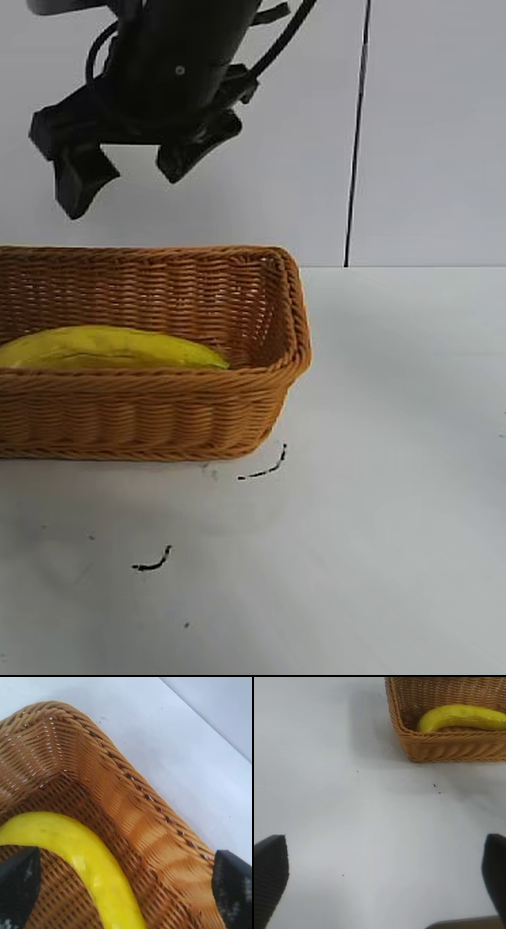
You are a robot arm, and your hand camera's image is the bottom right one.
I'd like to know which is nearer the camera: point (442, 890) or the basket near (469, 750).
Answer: Point (442, 890), I think.
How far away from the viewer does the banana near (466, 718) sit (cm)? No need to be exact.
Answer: 44 centimetres from the camera.
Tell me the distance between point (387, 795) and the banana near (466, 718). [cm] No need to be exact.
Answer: Best guess: 18 centimetres.
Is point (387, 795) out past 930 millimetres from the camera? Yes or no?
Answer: No
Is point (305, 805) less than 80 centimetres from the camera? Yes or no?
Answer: Yes
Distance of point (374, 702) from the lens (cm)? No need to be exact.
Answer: Estimated at 52 centimetres.
